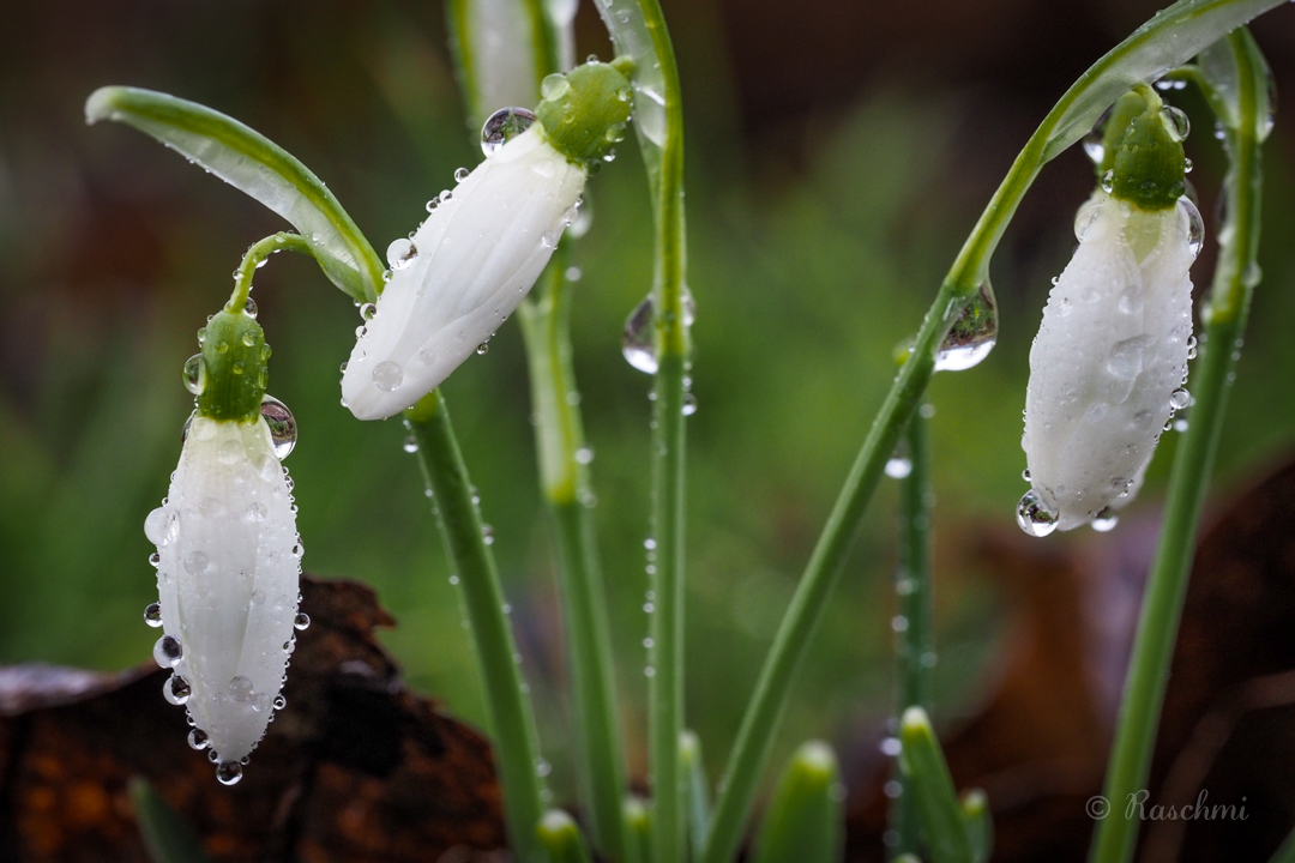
<question>What's the depth of the green flower cap at column 1143, row 152 in this frame?
A) 9.8 centimeters
B) 4.9 centimeters</question>
<answer>A</answer>
<question>How far back from the lens is the green leaf at column 252, row 175?
A) 9.9 centimeters
B) 4.8 centimeters</question>
<answer>A</answer>
<question>Less than 5 centimeters between the lens and the white snowdrop bud at column 1112, row 339?
A) No
B) Yes</question>
<answer>A</answer>
<question>Depth check: which is nearer the camera, pixel column 215, row 516 or pixel column 354, row 637?
A) pixel column 354, row 637
B) pixel column 215, row 516</question>
<answer>B</answer>
